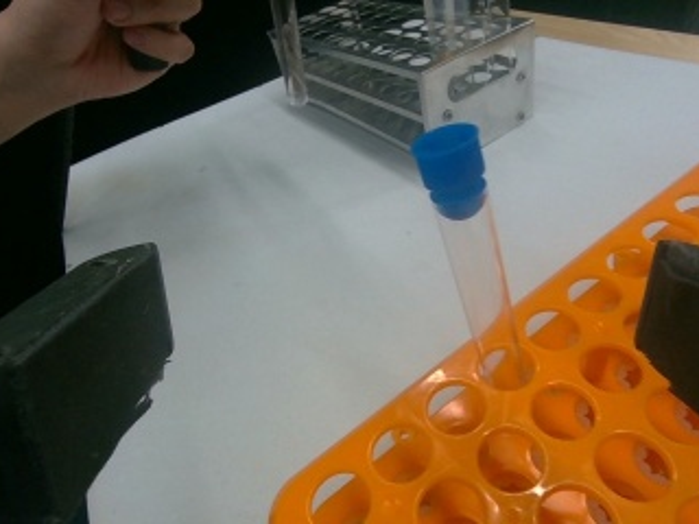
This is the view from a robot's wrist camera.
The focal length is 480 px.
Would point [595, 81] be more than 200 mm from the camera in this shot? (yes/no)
Yes

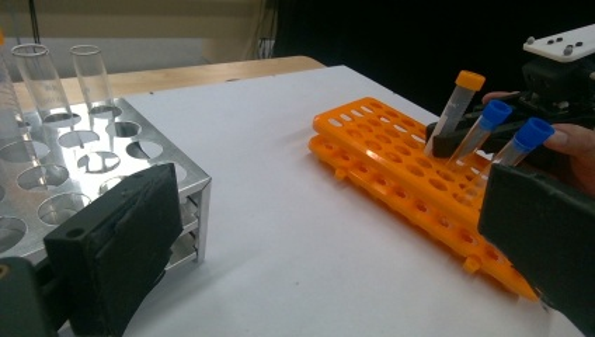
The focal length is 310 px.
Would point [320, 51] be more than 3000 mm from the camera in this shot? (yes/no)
No

